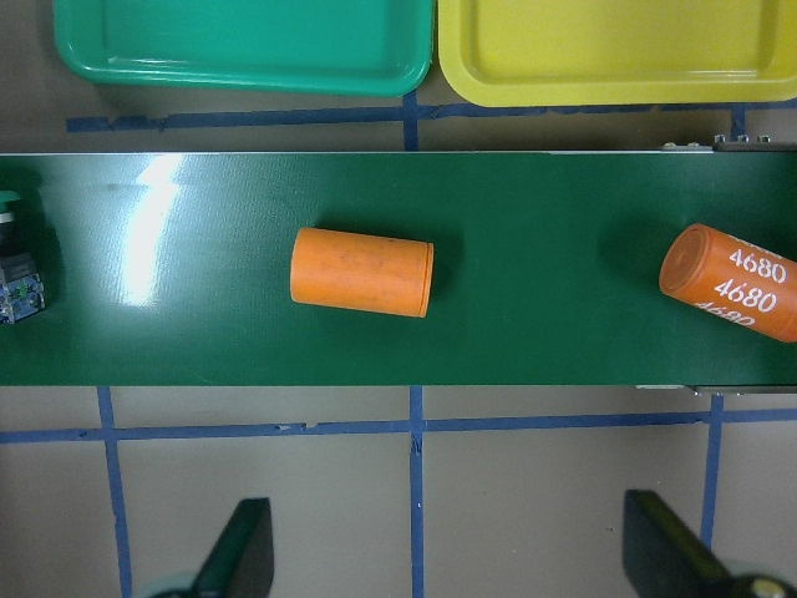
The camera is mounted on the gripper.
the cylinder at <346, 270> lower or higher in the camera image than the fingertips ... Higher.
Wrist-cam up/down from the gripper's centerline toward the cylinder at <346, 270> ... Up.
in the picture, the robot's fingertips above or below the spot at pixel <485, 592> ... Above.
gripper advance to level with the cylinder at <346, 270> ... 180 millimeters.
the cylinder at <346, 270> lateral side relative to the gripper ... Left.
